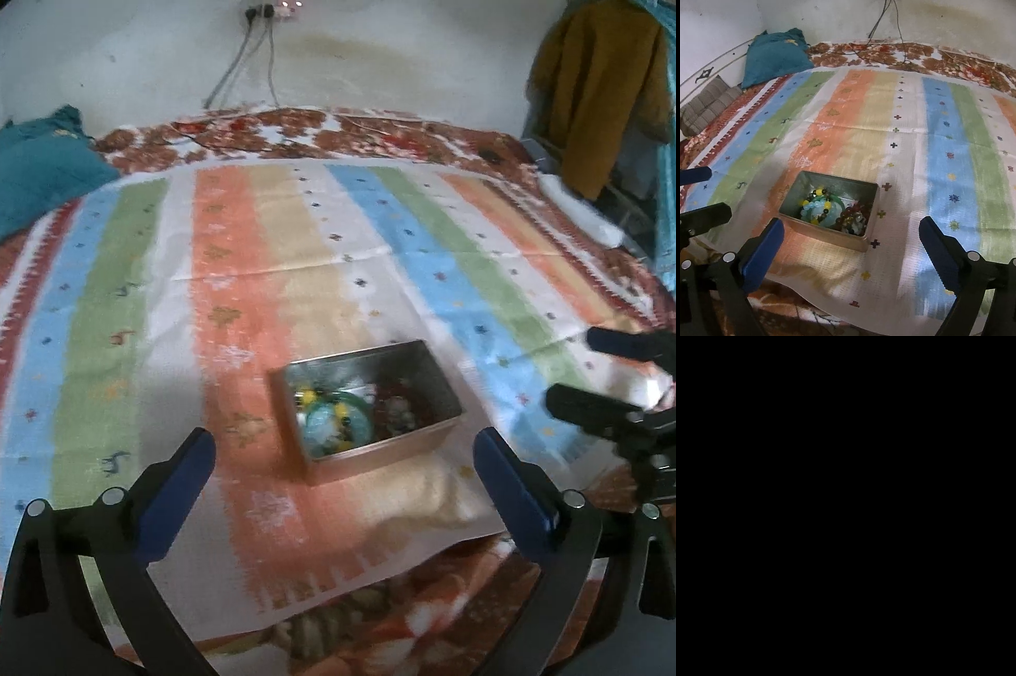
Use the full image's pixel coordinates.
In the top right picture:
What distance is the grey metal tin near (826, 238) from the camera at, in centimeters? Answer in JSON. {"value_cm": 25.8}
the depth at pixel (964, 90), in centimeters? Answer in JSON. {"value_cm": 55.5}
does the striped cloth near (956, 163) sit further than 14 centimetres away from the lens
Answer in JSON. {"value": true}
Between the teal pillow near (774, 56) and pixel (732, 266), which is at greater depth? Answer in JSON. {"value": "teal pillow near (774, 56)"}
If I'm looking through this camera, how far away is pixel (787, 176), in centimeters? Answer in JSON. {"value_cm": 36.9}
